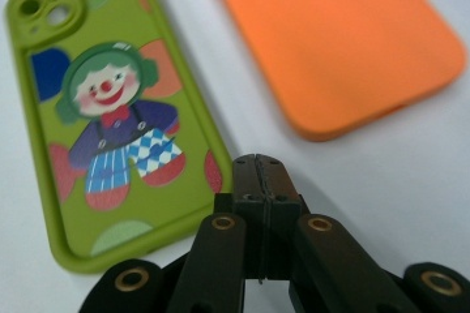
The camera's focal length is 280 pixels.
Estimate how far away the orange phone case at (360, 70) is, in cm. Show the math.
Physical size ≈ 7.7 cm
Endpoints: (260, 70), (464, 70)
Size in the image = 464 - 260 = 204 px
Distance from the camera = focal length · physical size / size in the image = 280 · 7.7 / 204 = 10.6 cm
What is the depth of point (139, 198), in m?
0.112
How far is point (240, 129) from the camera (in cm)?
12.4
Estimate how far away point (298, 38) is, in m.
0.121
